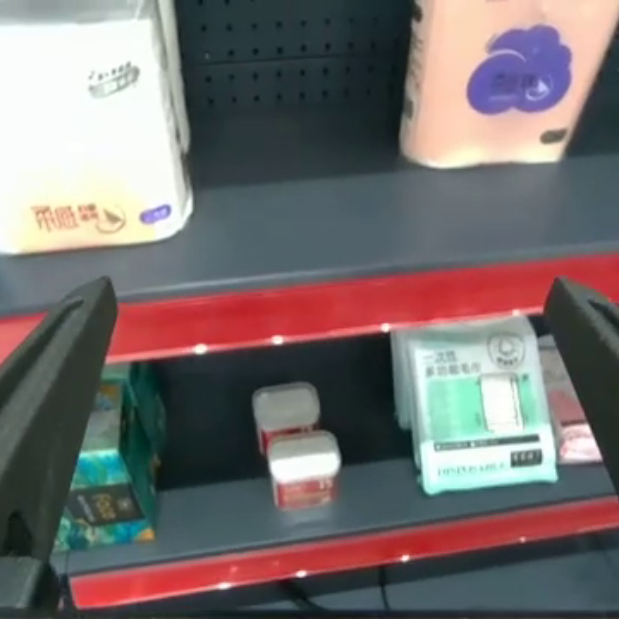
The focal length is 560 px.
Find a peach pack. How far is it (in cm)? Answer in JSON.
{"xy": [511, 78], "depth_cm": 45.0}
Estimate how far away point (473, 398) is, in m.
0.729
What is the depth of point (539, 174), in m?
0.493
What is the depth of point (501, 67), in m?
0.445
